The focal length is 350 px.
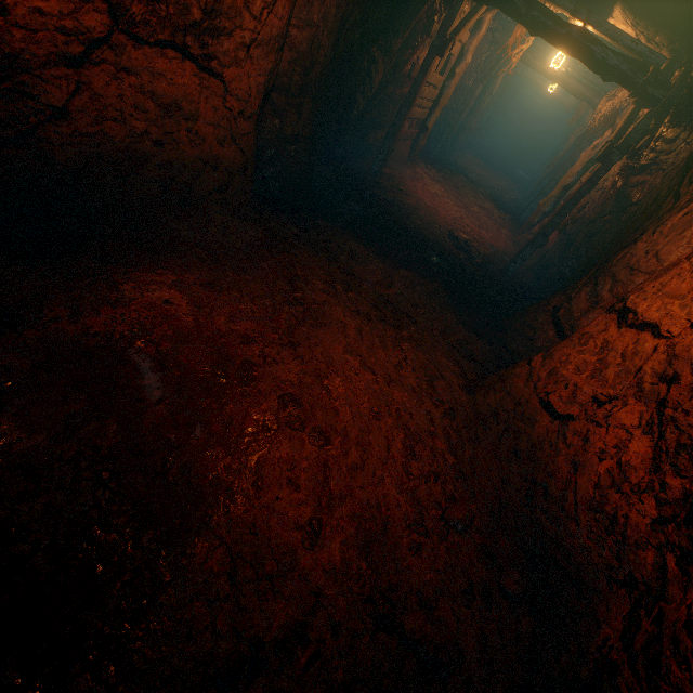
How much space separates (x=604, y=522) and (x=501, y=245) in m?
8.57

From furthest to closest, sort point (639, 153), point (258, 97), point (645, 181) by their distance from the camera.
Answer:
point (639, 153) > point (645, 181) > point (258, 97)

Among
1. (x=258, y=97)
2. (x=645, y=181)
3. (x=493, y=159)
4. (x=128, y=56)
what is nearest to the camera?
(x=128, y=56)

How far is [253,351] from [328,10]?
178 inches

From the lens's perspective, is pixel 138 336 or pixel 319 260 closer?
pixel 138 336

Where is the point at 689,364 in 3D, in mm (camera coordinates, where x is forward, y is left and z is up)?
(2668, -2639, -138)

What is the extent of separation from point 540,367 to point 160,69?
16.4 feet

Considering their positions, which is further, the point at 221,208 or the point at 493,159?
the point at 493,159

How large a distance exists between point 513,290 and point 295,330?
19.9ft

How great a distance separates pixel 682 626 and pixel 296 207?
6143 millimetres

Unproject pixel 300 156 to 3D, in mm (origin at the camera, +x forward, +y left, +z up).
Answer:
(5609, 745, 3076)

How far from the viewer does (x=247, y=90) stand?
4.02 meters

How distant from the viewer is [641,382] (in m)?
3.00

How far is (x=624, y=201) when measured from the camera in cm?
618

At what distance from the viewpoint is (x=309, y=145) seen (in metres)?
5.69

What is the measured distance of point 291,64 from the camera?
15.1ft

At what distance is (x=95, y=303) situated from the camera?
295 centimetres

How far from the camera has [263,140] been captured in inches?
206

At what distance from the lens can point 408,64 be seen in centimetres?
794

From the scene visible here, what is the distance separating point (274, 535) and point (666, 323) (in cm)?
370

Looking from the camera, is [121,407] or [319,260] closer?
[121,407]

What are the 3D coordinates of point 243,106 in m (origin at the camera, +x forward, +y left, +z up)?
(4.11, 1.23, 2.84)

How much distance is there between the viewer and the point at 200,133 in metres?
3.92
